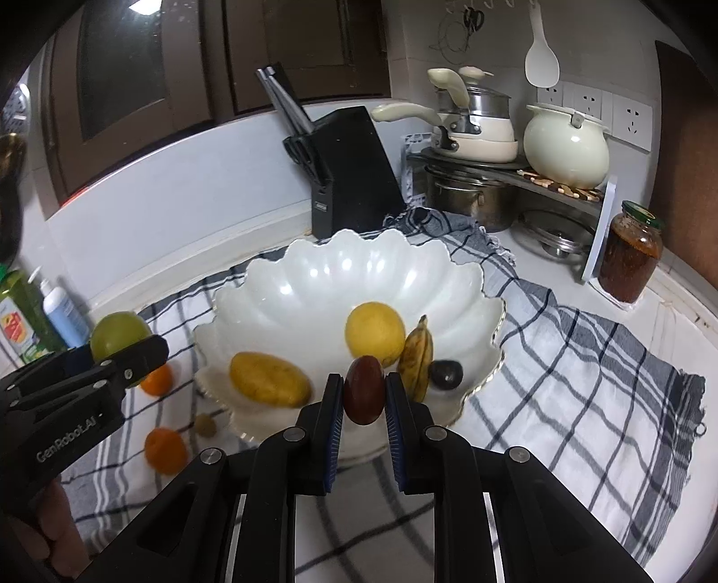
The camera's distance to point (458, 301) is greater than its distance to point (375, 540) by 0.13 meters.
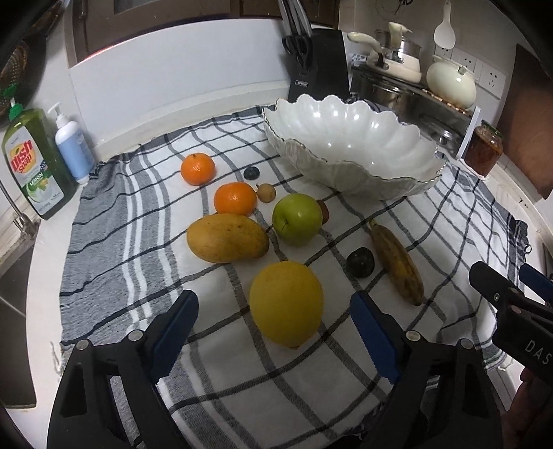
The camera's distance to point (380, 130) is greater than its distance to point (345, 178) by 0.14 meters.
